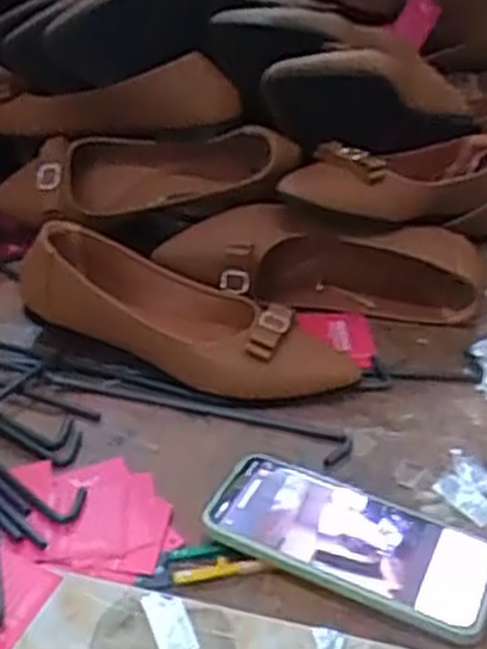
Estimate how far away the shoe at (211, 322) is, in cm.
63.7
